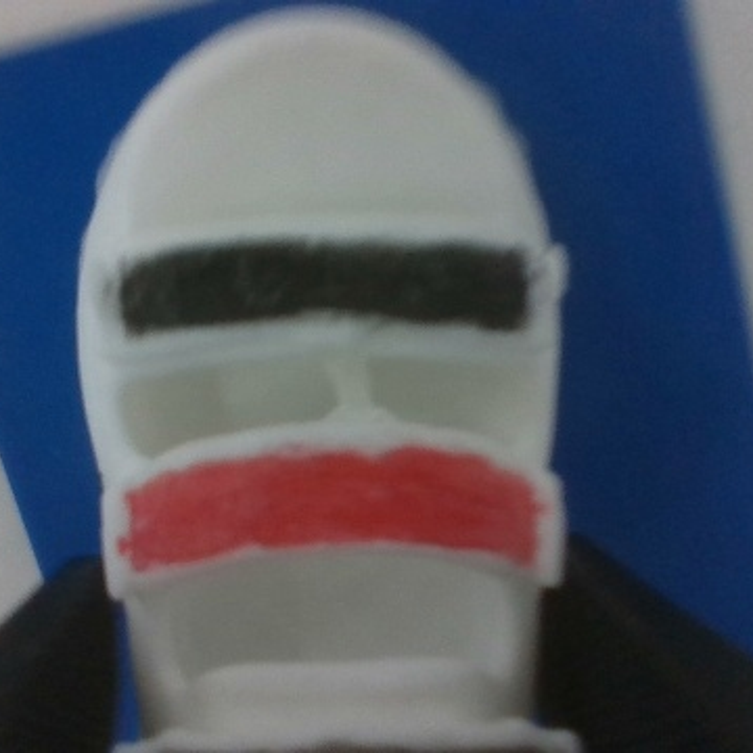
Q: how about the shoe at pixel 325,358, up or down from the gripper's centerline in the gripper cam?
A: Up
